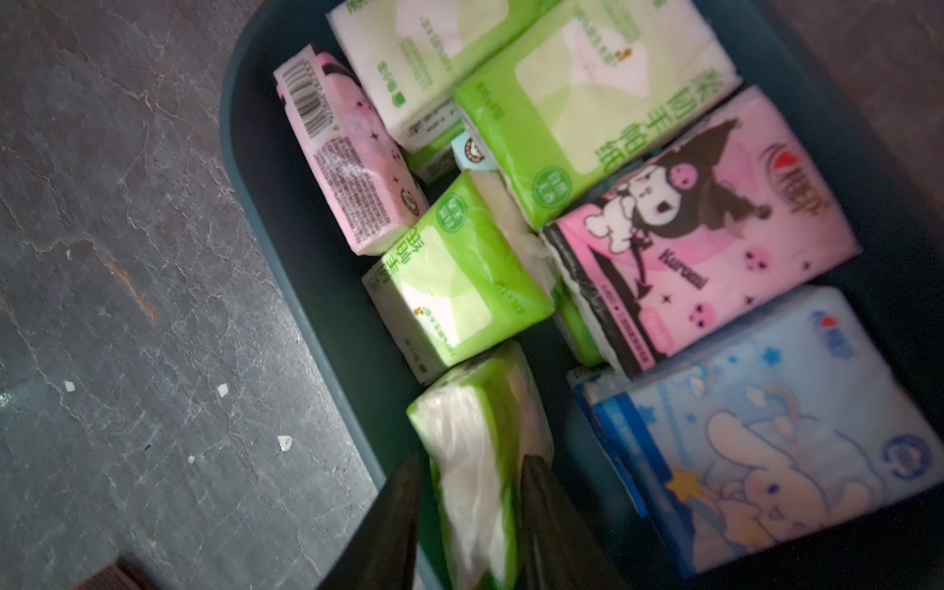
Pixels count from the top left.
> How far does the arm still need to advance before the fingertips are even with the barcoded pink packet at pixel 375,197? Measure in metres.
0.056 metres
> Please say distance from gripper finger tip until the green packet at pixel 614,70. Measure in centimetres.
12.2 centimetres
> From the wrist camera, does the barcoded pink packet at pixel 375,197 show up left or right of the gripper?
Left
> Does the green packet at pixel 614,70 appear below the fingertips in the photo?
No
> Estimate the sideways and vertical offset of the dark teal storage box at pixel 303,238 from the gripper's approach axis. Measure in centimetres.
Left 6.4 centimetres, then up 4.7 centimetres
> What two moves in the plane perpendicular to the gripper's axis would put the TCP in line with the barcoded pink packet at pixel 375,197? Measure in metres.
Left 0.033 metres, then up 0.062 metres
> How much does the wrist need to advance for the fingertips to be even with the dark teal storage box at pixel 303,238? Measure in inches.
2.3 inches
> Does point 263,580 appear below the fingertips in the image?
Yes
